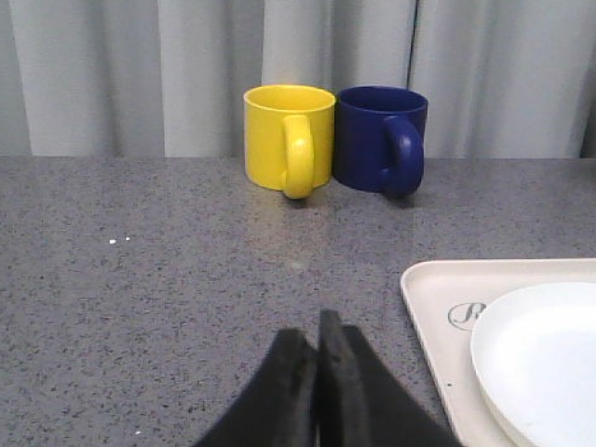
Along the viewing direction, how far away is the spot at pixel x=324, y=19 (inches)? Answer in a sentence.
The distance from the camera to the spot at pixel x=324, y=19 is 25 in.

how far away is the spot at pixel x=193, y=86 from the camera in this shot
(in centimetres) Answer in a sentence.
Along the camera's viewing axis, the spot at pixel x=193, y=86 is 64 cm out.

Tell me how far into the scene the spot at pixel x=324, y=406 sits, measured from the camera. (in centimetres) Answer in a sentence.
The spot at pixel x=324, y=406 has a depth from the camera of 11 cm.

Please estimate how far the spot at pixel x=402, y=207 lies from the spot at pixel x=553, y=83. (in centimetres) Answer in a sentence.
A string stretched from the spot at pixel x=402, y=207 to the spot at pixel x=553, y=83 would measure 23 cm.

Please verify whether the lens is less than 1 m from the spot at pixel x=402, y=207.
yes

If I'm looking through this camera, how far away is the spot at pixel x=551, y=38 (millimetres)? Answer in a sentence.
Relative to the camera, the spot at pixel x=551, y=38 sits at a depth of 630 mm.

